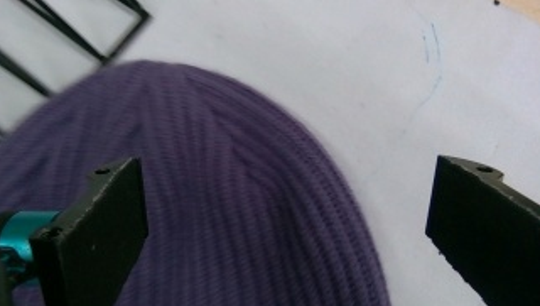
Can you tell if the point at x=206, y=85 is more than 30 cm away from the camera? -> No
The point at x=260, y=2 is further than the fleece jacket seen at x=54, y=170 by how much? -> Fleece jacket not visible
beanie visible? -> Yes
